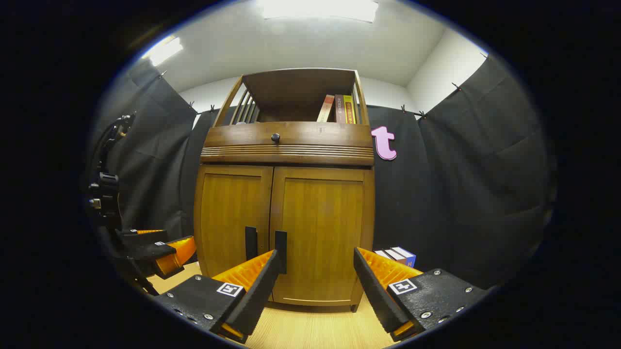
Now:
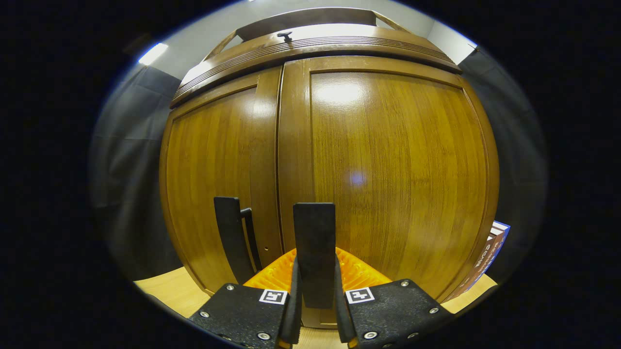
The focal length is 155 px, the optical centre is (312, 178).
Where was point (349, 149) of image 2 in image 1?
[292, 213]
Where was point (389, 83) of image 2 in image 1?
[314, 185]
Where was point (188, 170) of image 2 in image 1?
[222, 208]
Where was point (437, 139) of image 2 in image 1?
[329, 210]
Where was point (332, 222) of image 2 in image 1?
[283, 235]
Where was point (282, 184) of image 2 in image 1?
[269, 222]
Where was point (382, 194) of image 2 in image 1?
[302, 228]
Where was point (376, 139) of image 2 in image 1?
[302, 210]
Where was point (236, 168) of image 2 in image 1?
[250, 213]
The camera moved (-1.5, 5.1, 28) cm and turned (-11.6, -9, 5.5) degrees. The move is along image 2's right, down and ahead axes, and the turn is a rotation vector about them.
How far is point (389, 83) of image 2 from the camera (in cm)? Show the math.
Same point in image 1: (314, 185)
Lens distortion: too large to triangulate
Estimated depth ≈ 12.1 cm
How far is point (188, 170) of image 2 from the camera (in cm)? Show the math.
Same point in image 1: (222, 208)
Lens distortion: too large to triangulate
Estimated depth ≈ 17.4 cm
